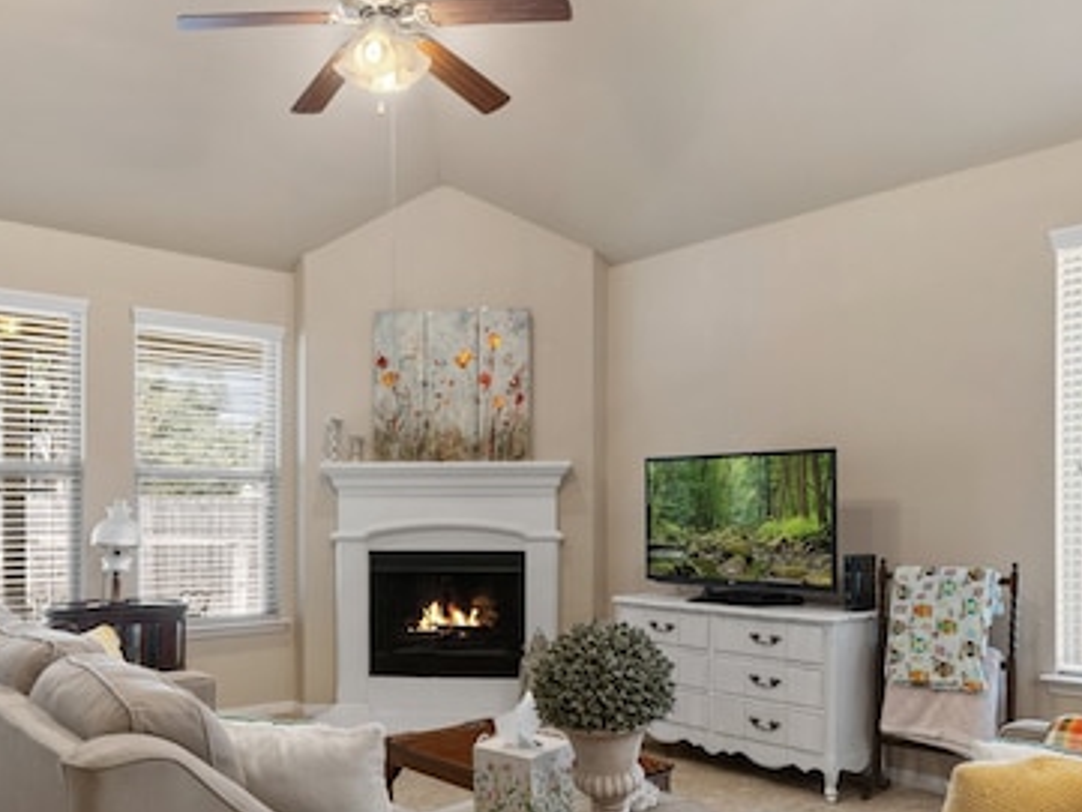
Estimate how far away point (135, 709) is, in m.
1.659
